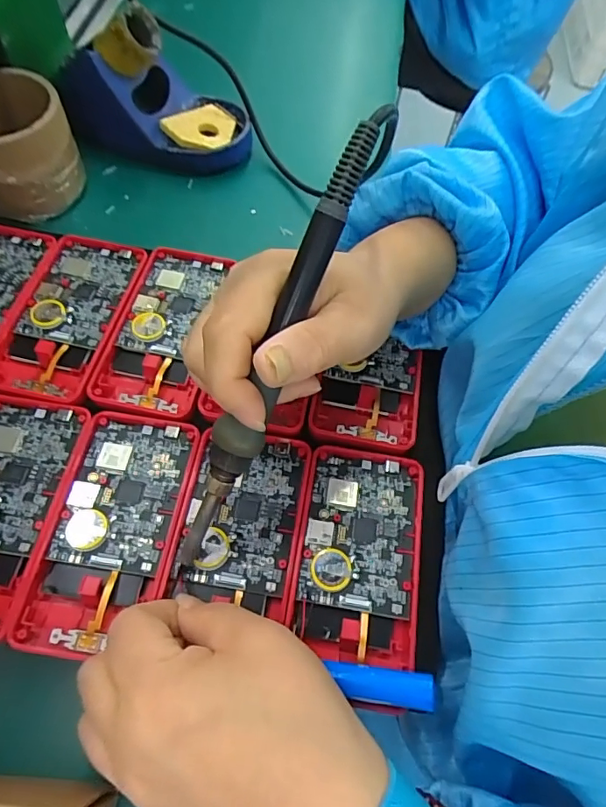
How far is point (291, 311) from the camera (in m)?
0.20
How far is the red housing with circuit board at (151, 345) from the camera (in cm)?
31.6
